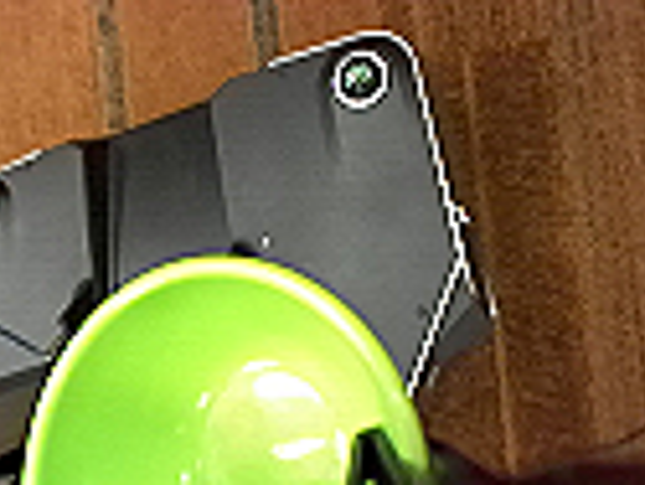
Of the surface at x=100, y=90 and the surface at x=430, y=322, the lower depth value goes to the surface at x=430, y=322.
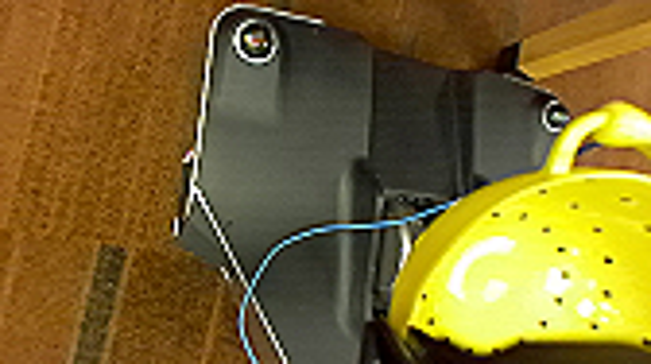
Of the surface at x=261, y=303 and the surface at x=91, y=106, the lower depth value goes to the surface at x=261, y=303.
